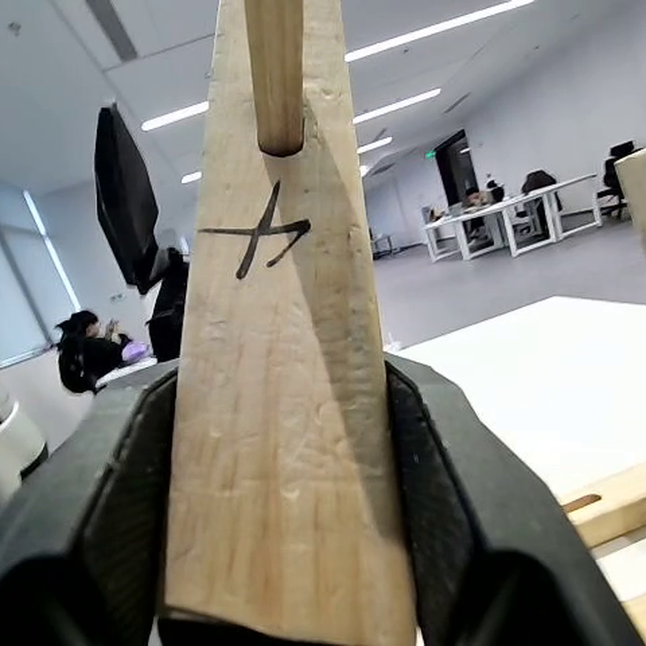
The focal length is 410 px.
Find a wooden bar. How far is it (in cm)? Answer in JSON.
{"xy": [275, 20], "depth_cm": 7.7}
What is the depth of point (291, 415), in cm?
7.6
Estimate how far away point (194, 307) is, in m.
0.09
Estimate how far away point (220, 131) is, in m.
0.10
